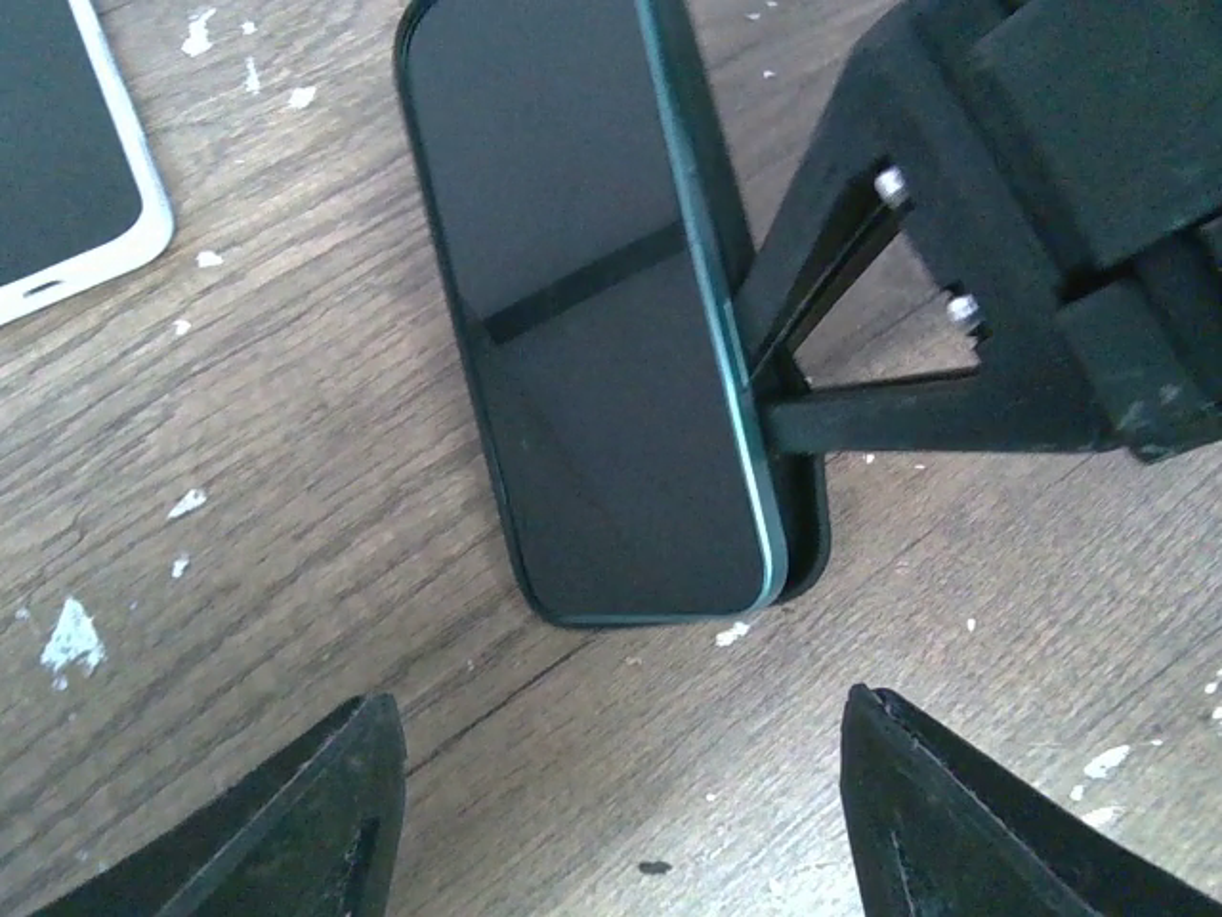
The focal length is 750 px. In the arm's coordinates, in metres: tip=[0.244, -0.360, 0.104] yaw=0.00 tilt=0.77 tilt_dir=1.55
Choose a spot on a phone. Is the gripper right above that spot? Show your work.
Phone: at (86, 218)
Going straight down, the gripper lands at: (618, 732)
Gap right in the image ≈ -0.150 m
Gap up in the image ≈ 0.138 m
Image right, in the arm's axes = (cos(yaw), sin(yaw)) = (cos(0.00), sin(0.00)) = (1.000, 0.000)
Image up, in the arm's axes = (-sin(yaw), cos(yaw)) = (0.000, 1.000)
Move = gap right × image right + gap up × image up = -0.150 × (1.000, 0.000) + 0.138 × (0.000, 1.000) = (-0.150, 0.138) m
Goal = tip + move = (0.244, -0.360) + (-0.150, 0.138) = (0.094, -0.222) m
Distance to move = √((-0.150)² + 0.138²) = 0.204 m
Lined up (within 0.02 m)? 0.204 ≥ 0.02, so no
